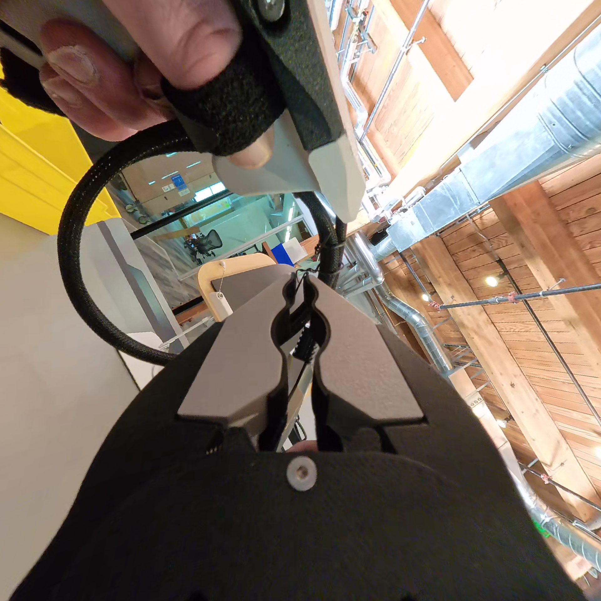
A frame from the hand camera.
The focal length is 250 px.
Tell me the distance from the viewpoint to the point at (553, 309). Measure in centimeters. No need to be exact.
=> 253 cm
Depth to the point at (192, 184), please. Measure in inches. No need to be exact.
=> 143 in
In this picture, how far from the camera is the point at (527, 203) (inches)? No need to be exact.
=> 82 in
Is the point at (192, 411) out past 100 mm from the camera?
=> no
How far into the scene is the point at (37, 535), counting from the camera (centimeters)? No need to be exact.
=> 19 cm
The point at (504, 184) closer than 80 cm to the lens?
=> no
